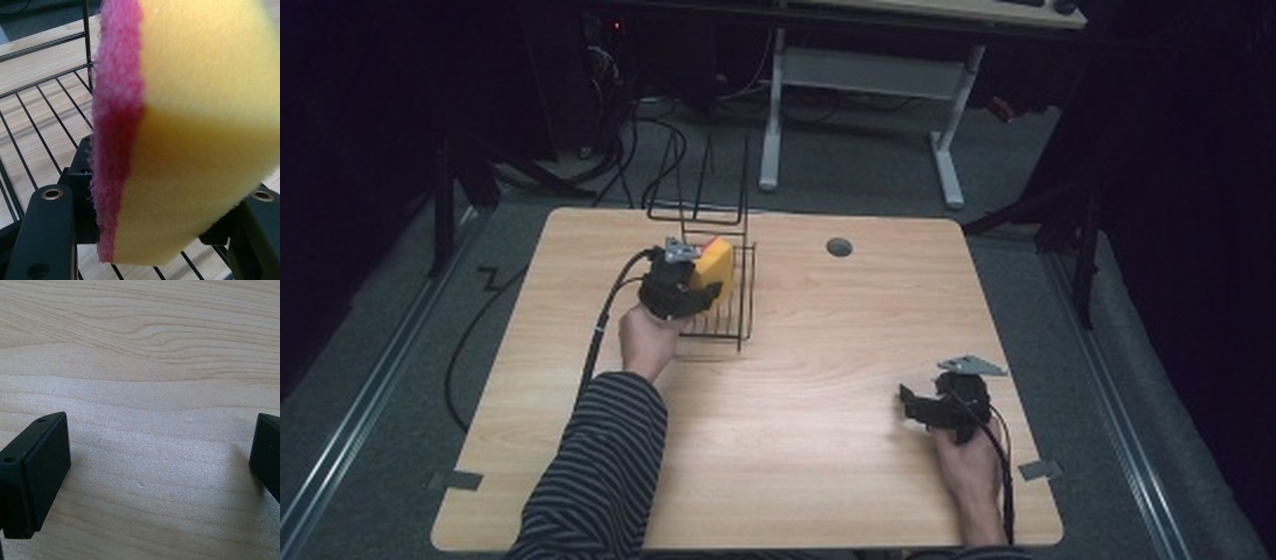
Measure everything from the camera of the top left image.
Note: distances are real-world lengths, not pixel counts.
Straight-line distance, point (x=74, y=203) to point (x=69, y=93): twenty centimetres.
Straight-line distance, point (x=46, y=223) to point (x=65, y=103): twenty centimetres.
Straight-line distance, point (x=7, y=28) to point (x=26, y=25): ten centimetres.
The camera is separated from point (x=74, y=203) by seven centimetres.
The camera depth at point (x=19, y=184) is nineteen centimetres.
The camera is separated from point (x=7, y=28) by one hundred thirty-four centimetres.
